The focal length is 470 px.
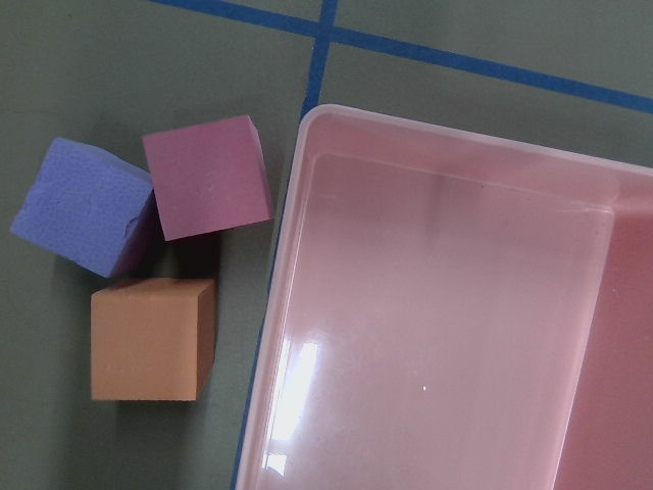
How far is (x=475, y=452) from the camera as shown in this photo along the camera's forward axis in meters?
0.340

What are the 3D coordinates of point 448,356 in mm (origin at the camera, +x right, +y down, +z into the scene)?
(86, 80, 333)

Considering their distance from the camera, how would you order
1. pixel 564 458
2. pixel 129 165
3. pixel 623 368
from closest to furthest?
1. pixel 129 165
2. pixel 623 368
3. pixel 564 458

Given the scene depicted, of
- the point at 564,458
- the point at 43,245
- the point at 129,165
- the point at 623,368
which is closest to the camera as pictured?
the point at 43,245

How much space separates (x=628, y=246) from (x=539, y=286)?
6.3cm

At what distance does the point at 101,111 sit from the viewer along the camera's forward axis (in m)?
0.306

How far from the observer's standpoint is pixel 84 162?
0.253 m

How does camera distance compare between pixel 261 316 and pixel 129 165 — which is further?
pixel 261 316

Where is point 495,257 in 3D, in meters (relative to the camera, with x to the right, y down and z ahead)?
(0.118, 0.010, 0.330)

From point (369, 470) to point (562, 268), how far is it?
19.8 centimetres

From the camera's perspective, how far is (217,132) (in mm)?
256

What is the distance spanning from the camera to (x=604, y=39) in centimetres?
32.3

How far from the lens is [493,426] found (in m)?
0.339

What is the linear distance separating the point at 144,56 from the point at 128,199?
0.109 m

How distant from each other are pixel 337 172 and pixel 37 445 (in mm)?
277

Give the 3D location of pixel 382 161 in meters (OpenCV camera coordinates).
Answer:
(0.037, -0.055, 0.318)

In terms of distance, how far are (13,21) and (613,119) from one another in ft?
1.329

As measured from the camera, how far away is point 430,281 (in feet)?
1.076

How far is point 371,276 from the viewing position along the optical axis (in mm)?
325

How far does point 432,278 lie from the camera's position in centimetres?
32.8

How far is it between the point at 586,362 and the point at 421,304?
4.98 inches

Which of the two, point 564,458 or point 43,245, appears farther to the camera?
point 564,458

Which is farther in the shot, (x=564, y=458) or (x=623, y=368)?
(x=564, y=458)
